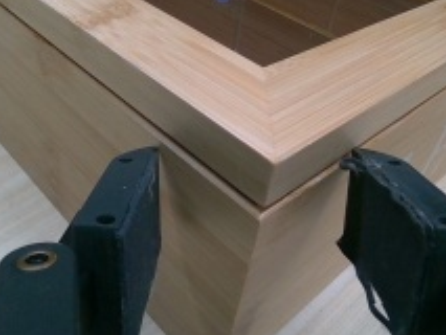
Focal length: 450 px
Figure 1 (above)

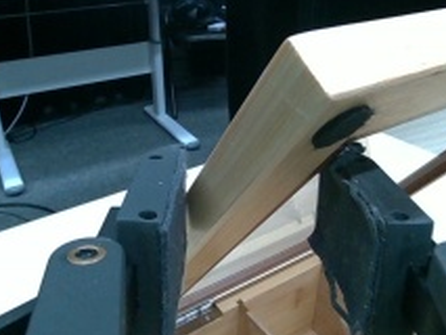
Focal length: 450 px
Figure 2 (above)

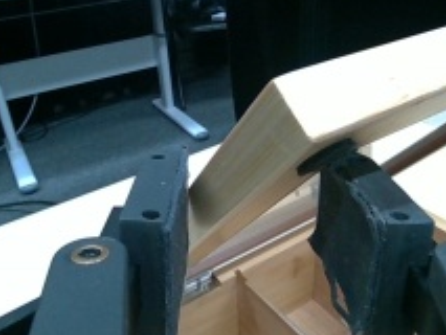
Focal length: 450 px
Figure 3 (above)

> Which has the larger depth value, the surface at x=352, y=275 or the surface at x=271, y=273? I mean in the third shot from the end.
The surface at x=352, y=275
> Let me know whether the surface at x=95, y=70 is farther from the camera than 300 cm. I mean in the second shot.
Nope
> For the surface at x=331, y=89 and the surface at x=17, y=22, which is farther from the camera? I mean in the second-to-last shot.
The surface at x=17, y=22
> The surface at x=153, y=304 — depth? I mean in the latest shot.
7.9 cm
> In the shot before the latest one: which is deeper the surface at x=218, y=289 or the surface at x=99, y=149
The surface at x=99, y=149
